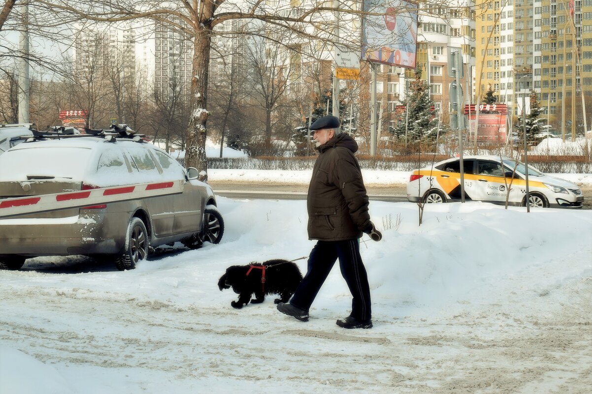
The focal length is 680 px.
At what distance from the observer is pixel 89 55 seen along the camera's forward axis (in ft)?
57.9

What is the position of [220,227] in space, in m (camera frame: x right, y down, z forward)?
(-1.24, 0.49, 11.27)

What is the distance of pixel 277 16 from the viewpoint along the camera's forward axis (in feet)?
44.3

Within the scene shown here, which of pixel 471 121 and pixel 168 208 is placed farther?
pixel 471 121

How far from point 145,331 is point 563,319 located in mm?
3726

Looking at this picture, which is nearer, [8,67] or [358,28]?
[358,28]

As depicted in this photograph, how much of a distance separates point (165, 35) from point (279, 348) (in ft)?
39.3

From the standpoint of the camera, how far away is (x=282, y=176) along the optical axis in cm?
3170

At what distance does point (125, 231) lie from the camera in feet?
27.5

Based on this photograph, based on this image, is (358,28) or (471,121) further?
(471,121)

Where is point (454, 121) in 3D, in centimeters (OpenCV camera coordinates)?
(343, -163, 1477)

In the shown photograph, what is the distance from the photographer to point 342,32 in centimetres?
1353

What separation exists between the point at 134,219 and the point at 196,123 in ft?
18.2

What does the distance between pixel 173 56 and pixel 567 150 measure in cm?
2285

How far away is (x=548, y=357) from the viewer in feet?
16.2

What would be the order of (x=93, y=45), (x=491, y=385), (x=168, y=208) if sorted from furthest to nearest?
(x=93, y=45) > (x=168, y=208) > (x=491, y=385)

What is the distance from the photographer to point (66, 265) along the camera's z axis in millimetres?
9469

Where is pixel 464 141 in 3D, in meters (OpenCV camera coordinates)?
(11.54, -3.77, 46.84)

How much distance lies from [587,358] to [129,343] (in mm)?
3377

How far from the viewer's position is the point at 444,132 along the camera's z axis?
52.6 metres

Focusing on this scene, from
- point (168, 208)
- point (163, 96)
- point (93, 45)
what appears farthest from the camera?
point (163, 96)

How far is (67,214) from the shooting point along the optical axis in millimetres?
8047

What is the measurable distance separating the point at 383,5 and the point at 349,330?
340 inches
